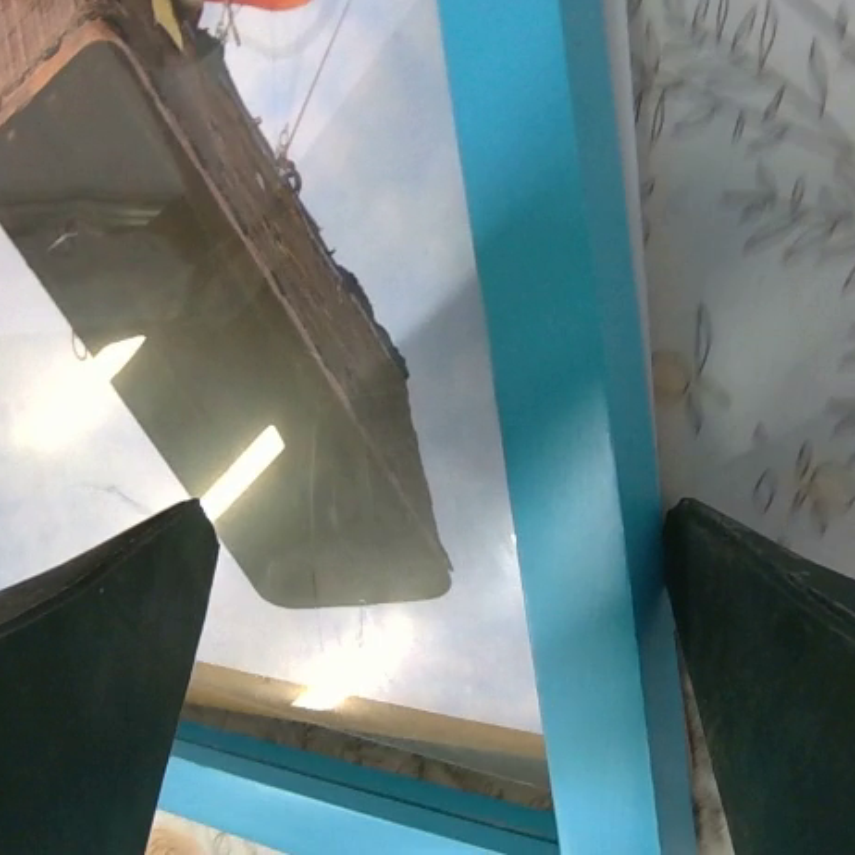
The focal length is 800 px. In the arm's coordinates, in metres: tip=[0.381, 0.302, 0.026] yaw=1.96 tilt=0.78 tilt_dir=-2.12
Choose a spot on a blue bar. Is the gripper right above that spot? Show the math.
Blue bar: pixel (517, 12)
Spot straight below the gripper: (485, 486)
Gap right in the image ≈ 0.013 m
Gap up in the image ≈ 0.085 m
Image right, in the arm's axes = (cos(yaw), sin(yaw)) = (cos(1.96), sin(1.96)) = (-0.379, 0.925)
Image up, in the arm's axes = (-sin(yaw), cos(yaw)) = (-0.925, -0.379)
Move = gap right × image right + gap up × image up = 0.013 × (-0.379, 0.925) + 0.085 × (-0.925, -0.379) = (-0.084, -0.020) m
Target = tip + move = (0.381, 0.302) + (-0.084, -0.020) = (0.297, 0.282) m
Length of the move = √((-0.084)² + (-0.020)²) = 0.086 m
Lined up (within 0.02 m)? 0.086 ≥ 0.02, so no
